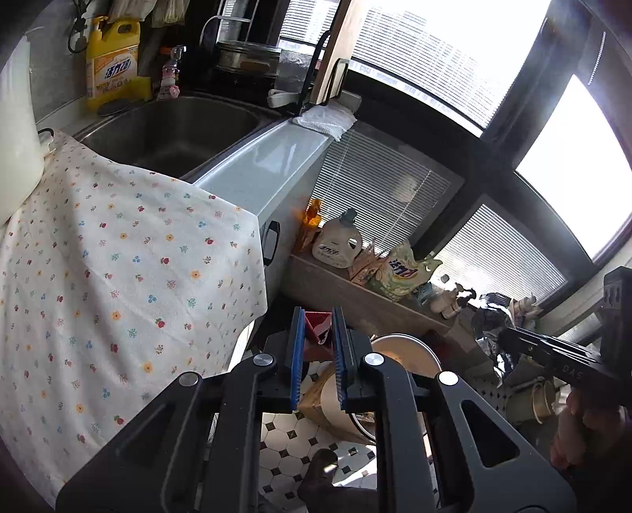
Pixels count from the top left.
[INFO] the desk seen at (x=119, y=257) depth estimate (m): 0.16
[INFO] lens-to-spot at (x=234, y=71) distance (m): 0.40
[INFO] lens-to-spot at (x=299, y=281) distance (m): 1.04
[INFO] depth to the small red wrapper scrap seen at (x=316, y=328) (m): 0.12
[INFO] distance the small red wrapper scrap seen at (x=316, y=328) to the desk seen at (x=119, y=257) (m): 0.18
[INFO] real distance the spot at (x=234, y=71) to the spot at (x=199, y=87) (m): 0.11
